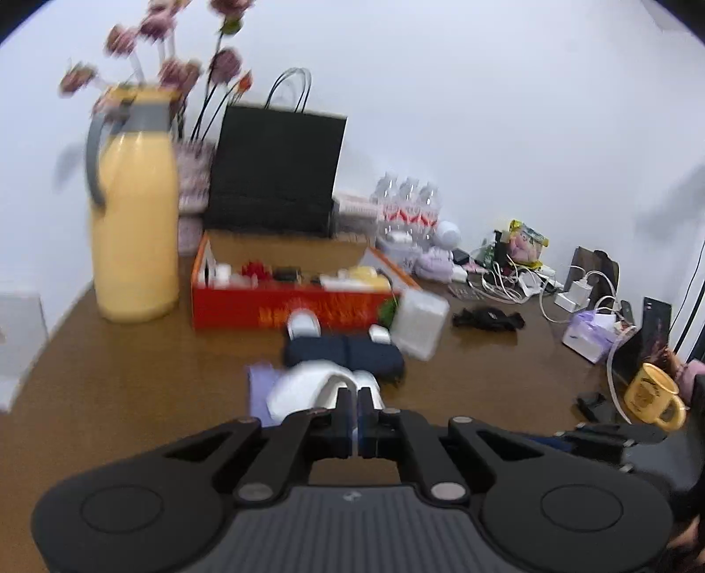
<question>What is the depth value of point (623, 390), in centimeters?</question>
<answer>47.5</answer>
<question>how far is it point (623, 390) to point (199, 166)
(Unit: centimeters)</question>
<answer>95.0</answer>
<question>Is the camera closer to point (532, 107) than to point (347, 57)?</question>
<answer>no</answer>
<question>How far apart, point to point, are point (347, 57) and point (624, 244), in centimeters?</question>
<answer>152.8</answer>
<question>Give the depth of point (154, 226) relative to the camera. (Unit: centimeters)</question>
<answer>35.9</answer>
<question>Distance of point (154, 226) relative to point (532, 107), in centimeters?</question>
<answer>106.0</answer>
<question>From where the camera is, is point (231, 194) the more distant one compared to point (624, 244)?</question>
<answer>no</answer>
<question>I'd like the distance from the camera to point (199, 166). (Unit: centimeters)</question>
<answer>54.2</answer>
